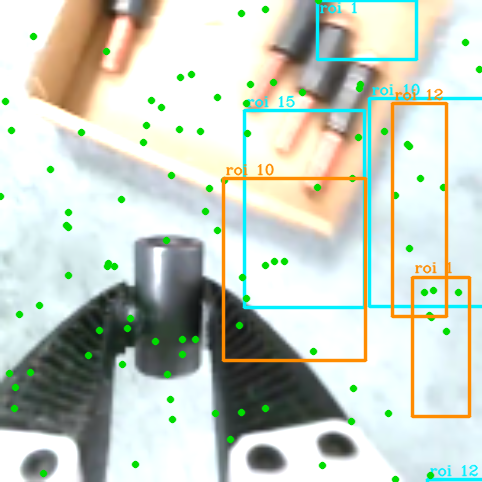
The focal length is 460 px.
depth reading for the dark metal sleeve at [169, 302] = 123 millimetres.
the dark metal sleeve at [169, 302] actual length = 39 millimetres.
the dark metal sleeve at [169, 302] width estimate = 18 millimetres.
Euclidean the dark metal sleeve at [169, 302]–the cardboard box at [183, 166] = 102 millimetres.
